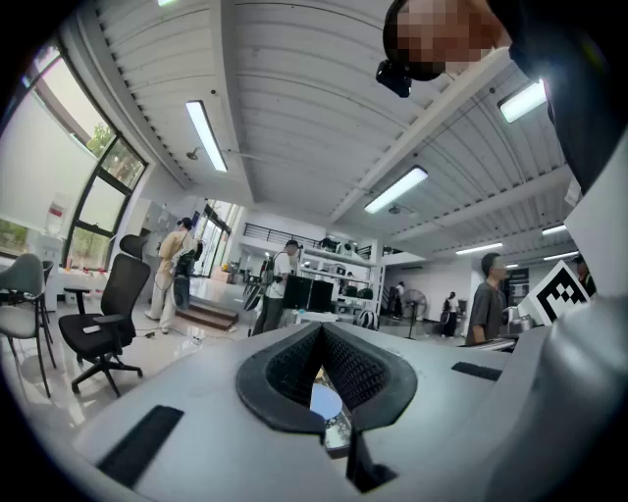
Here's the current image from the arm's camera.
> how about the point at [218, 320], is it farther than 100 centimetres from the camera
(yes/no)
yes
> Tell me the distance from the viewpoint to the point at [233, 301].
334.1 centimetres
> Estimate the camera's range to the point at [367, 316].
248.5 centimetres
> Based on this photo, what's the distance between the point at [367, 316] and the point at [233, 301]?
316.9 centimetres
